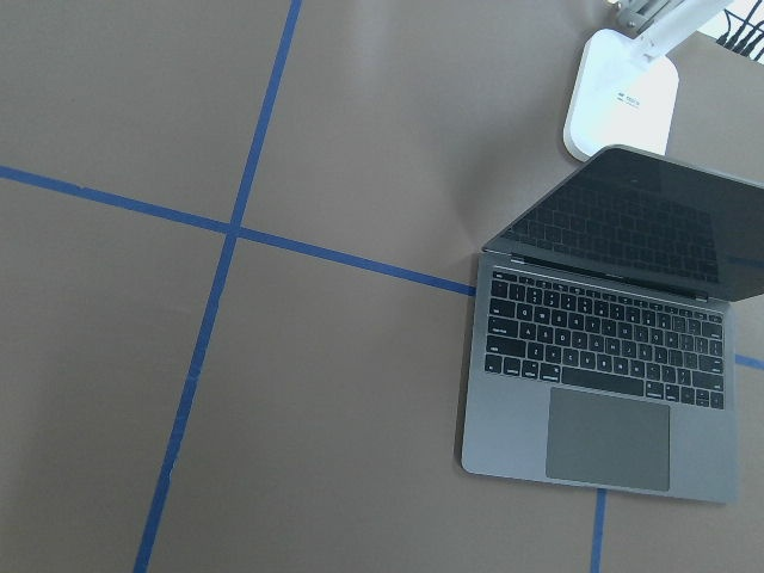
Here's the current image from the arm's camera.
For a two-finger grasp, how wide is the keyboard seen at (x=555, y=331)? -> 0.104 metres
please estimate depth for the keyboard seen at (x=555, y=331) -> 0.560 metres
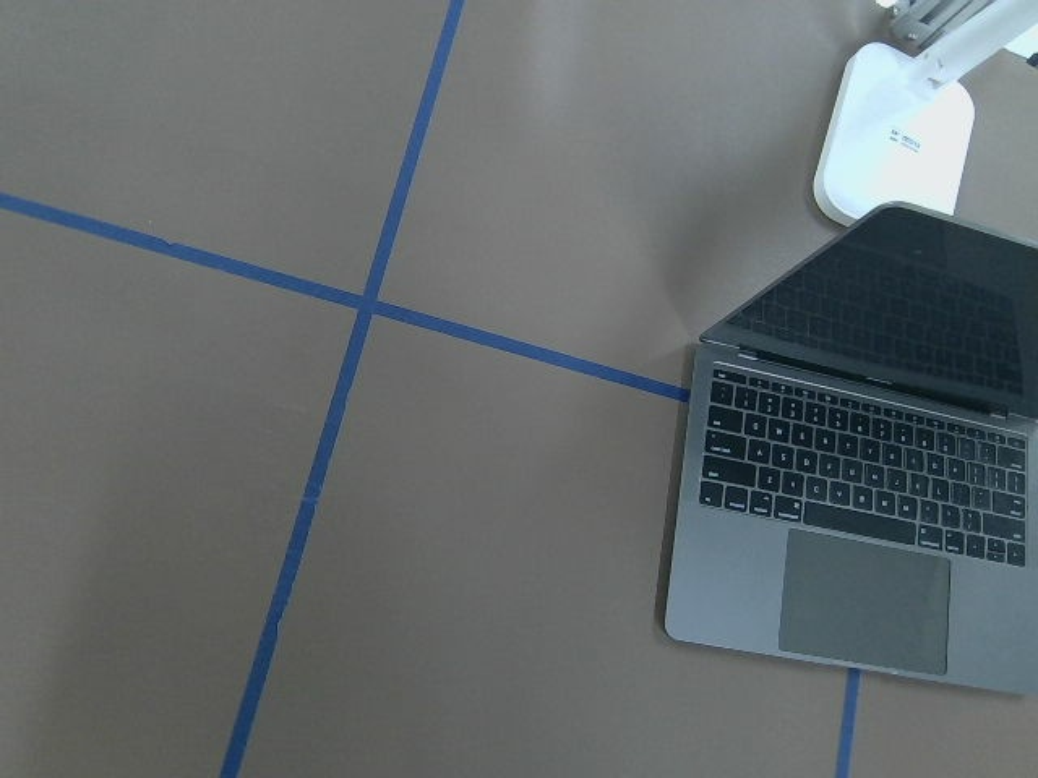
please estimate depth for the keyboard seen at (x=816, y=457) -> 0.563 metres
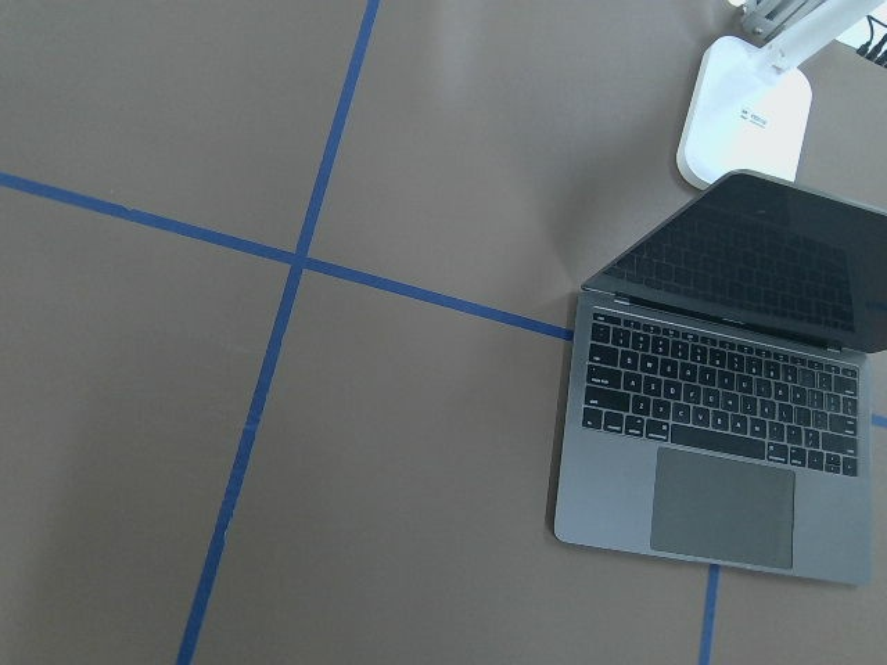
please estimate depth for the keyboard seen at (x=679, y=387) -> 0.569 metres
